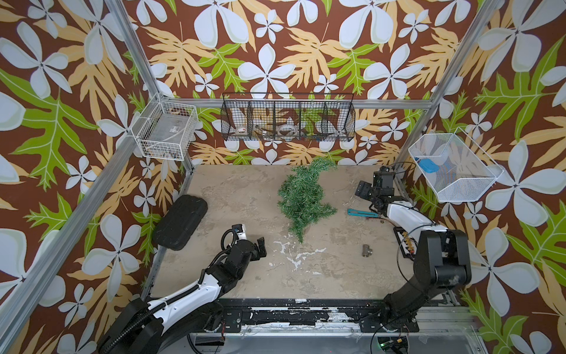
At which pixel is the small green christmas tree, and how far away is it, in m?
(302, 194), 0.701 m
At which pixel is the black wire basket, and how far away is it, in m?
(250, 117), 0.984 m
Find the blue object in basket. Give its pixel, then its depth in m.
(427, 164), 0.877 m
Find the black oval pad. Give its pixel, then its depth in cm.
(173, 230), 90.9 cm
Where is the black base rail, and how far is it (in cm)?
(373, 315), 76.5 cm
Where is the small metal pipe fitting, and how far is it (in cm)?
(366, 251), 90.1 cm
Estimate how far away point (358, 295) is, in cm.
81.7
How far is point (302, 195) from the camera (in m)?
0.699
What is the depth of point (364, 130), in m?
1.087
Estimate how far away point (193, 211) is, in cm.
97.0
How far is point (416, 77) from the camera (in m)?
0.892
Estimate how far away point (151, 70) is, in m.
0.862
